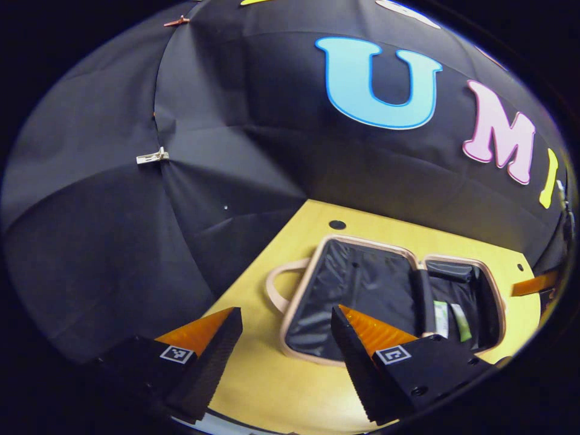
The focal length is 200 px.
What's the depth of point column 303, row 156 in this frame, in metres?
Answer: About 0.554 m.
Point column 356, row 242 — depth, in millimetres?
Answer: About 413 mm.
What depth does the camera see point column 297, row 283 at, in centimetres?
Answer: About 37.6 cm.
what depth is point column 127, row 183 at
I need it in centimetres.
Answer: About 33.9 cm.
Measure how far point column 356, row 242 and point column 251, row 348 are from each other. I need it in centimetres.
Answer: About 32.6 cm.
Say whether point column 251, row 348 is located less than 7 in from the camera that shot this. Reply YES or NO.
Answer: NO.
